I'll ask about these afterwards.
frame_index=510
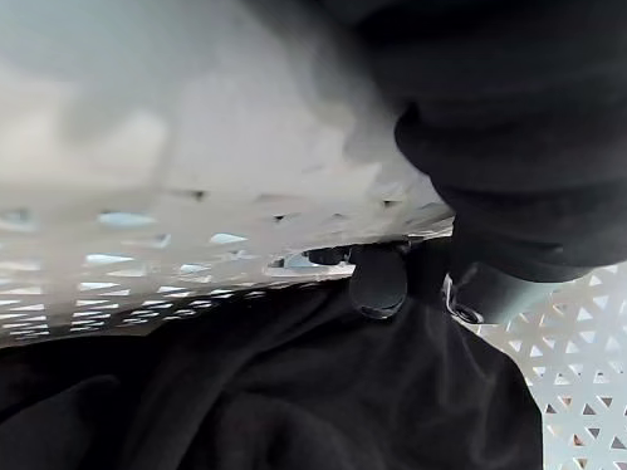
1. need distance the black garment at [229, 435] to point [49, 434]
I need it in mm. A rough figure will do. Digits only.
52
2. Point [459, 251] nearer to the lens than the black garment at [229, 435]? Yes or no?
Yes.
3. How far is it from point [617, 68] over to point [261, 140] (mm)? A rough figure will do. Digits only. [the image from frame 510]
44
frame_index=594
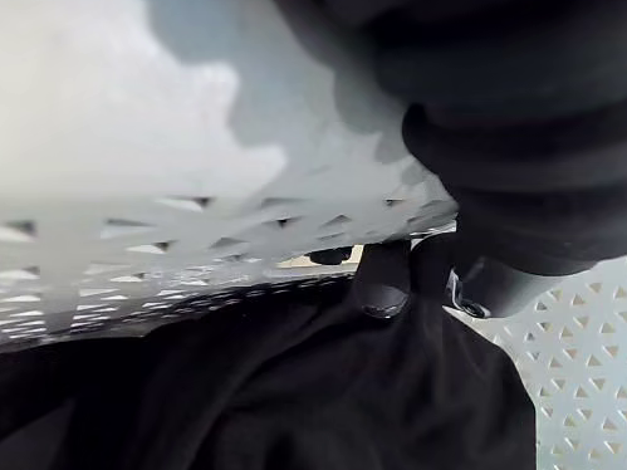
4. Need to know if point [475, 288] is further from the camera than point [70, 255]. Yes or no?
Yes.
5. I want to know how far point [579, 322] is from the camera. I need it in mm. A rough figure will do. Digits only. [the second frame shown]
189
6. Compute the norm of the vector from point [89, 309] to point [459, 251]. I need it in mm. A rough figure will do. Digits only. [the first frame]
104
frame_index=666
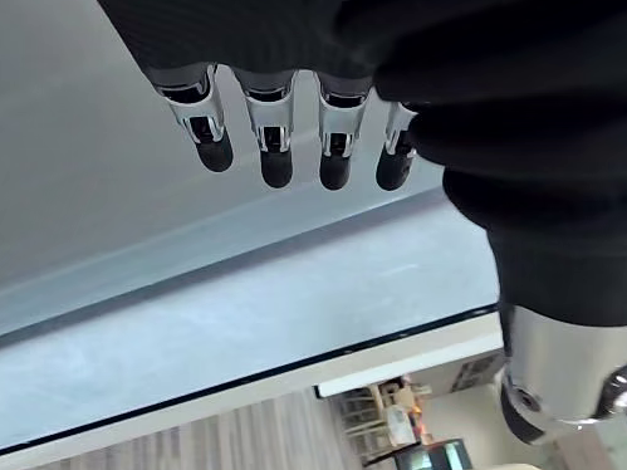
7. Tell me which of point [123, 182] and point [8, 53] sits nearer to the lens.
point [8, 53]
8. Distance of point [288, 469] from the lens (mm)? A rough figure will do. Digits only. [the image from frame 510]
107
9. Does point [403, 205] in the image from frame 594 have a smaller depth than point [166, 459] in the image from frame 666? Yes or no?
Yes.
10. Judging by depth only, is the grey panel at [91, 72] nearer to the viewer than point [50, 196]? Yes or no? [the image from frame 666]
Yes.
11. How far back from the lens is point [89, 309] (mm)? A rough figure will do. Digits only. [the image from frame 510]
117
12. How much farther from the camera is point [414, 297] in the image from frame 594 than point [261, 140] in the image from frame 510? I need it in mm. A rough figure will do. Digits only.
73
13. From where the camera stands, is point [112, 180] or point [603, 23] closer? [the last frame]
point [603, 23]
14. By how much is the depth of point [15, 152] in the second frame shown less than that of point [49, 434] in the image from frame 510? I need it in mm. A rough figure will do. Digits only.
70
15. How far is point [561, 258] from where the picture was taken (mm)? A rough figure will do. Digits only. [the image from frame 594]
75
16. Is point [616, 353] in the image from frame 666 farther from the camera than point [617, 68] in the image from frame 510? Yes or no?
Yes.
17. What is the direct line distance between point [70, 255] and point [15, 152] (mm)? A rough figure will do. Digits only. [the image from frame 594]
36
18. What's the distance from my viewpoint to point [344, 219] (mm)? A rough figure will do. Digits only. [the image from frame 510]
88
